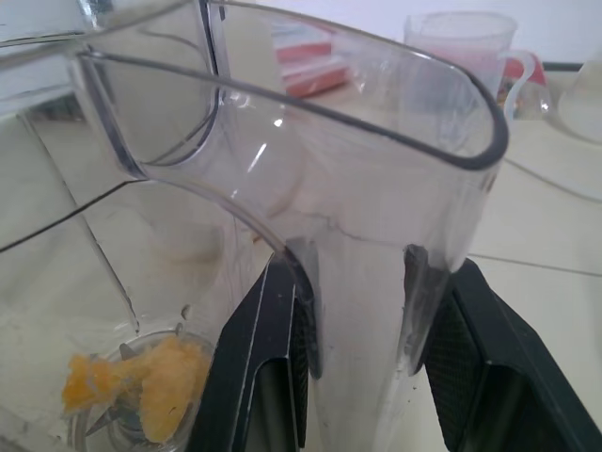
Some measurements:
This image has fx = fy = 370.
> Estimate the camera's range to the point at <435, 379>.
roughly 7.3 cm
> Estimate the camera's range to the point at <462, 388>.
roughly 6.2 cm
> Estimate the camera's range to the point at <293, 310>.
roughly 6.7 cm
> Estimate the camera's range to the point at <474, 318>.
roughly 6.3 cm
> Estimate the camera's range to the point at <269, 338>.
roughly 6.1 cm
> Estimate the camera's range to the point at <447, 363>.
roughly 6.7 cm
